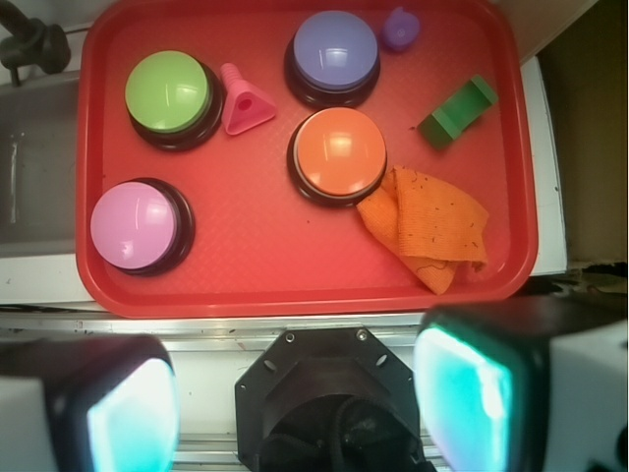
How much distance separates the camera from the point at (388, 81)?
0.31 m.
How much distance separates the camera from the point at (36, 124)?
0.32 m.
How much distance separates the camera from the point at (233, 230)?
0.30 m.
